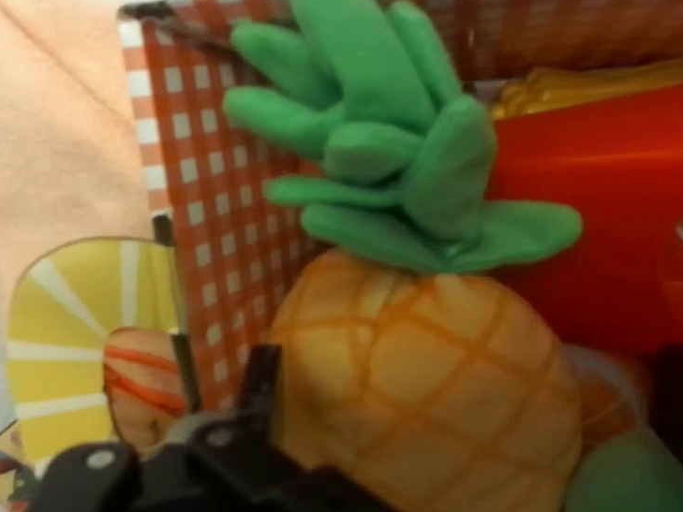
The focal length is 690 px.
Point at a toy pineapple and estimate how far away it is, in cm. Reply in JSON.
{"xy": [433, 402], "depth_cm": 15.2}
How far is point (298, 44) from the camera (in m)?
0.139
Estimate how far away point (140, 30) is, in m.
0.147
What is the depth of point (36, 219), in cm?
25.9
